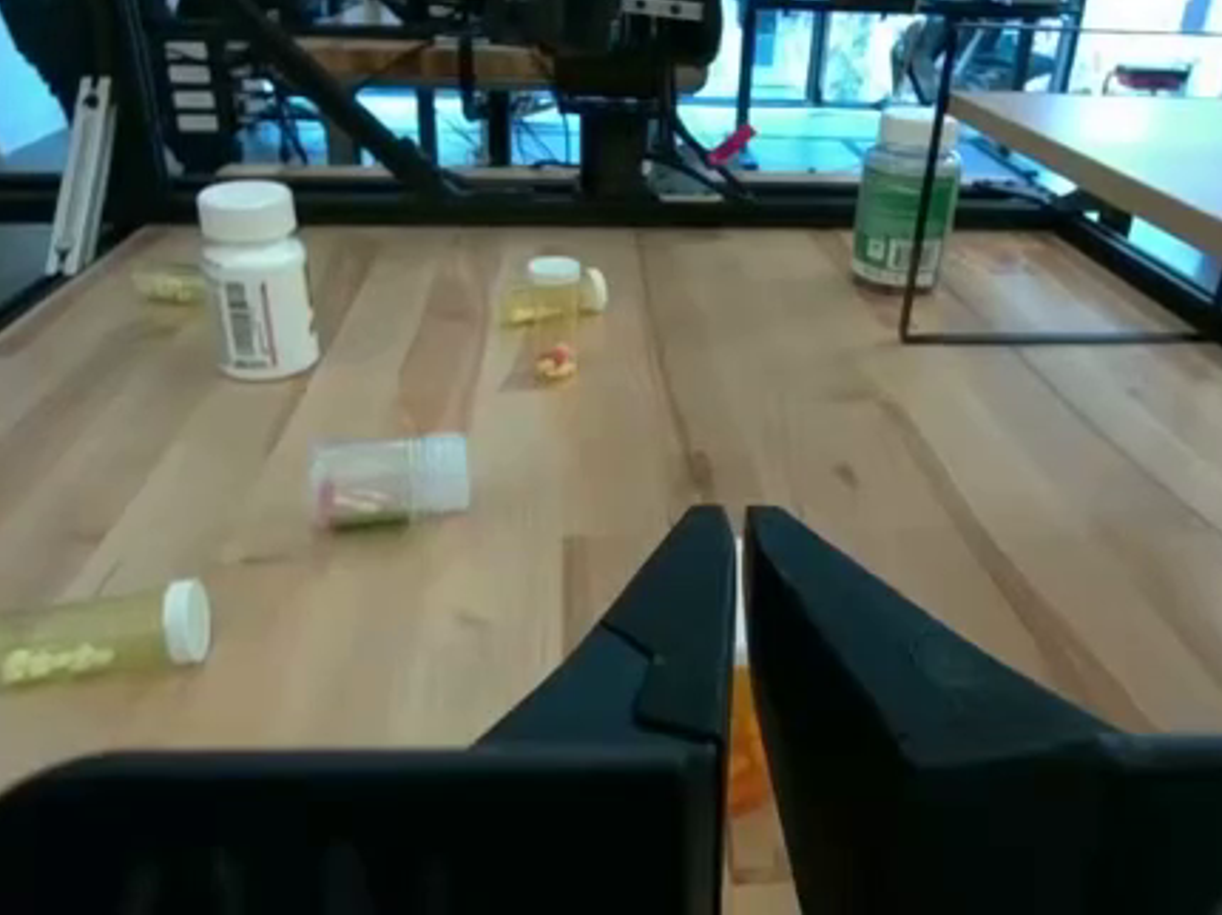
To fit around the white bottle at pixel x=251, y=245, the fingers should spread 0.044 metres.
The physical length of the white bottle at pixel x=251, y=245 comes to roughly 0.101 metres.
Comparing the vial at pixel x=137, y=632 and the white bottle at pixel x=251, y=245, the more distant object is the white bottle.
